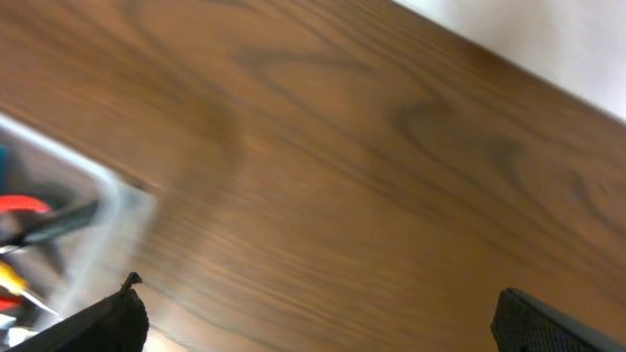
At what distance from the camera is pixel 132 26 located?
29.9 centimetres

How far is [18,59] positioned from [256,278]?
9.96 inches

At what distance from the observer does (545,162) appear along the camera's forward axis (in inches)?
12.60

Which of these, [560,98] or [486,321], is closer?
[486,321]

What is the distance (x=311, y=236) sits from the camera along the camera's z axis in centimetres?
29.3

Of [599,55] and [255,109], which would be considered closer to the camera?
[255,109]

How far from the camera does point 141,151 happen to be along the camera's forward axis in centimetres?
28.8

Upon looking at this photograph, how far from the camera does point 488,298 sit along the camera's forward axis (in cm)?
30.1

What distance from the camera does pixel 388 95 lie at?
313 mm

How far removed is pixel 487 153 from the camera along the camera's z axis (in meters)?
0.32

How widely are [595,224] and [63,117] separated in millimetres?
456

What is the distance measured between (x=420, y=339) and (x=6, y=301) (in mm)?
312

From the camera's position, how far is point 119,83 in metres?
0.29

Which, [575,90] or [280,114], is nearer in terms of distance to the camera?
[280,114]

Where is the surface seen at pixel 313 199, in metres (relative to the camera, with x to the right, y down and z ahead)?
(0.000, 0.019, 0.296)

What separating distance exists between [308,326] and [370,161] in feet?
0.47

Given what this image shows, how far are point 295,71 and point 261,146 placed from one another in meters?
0.07

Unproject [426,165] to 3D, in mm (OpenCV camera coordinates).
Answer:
(97, -8, 309)

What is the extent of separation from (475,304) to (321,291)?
5.14 inches

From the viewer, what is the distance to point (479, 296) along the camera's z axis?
0.987ft

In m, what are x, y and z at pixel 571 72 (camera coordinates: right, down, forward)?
(0.237, -0.095, 0.331)
